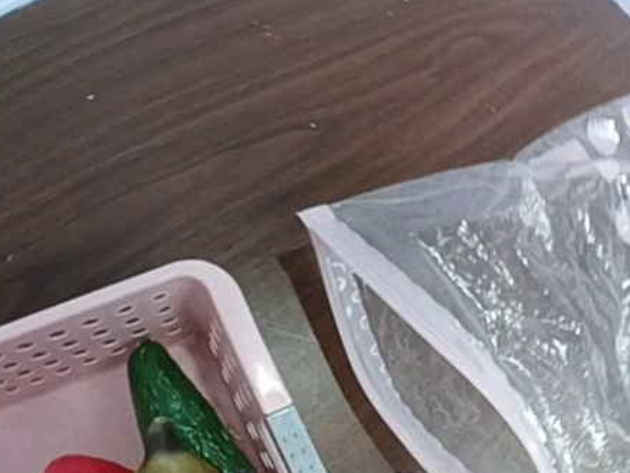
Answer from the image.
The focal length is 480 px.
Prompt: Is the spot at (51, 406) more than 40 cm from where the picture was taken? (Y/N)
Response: N.

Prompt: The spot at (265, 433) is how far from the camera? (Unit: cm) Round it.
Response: 17 cm.

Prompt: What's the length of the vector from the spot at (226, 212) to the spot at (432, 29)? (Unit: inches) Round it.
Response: 10 in.

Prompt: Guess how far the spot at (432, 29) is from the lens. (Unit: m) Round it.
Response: 0.38 m.

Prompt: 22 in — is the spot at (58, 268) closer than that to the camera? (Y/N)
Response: Y.

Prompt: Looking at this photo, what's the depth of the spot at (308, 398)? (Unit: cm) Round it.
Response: 24 cm.

